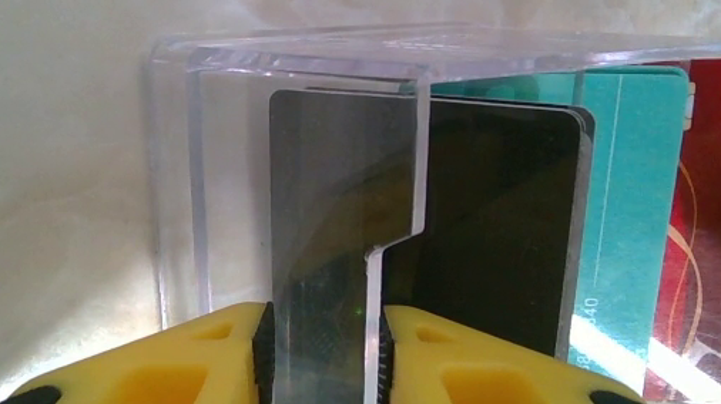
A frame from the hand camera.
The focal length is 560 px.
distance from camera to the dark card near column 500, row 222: 4 inches
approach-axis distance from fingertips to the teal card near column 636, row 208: 1 inch
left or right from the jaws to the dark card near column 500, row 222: right
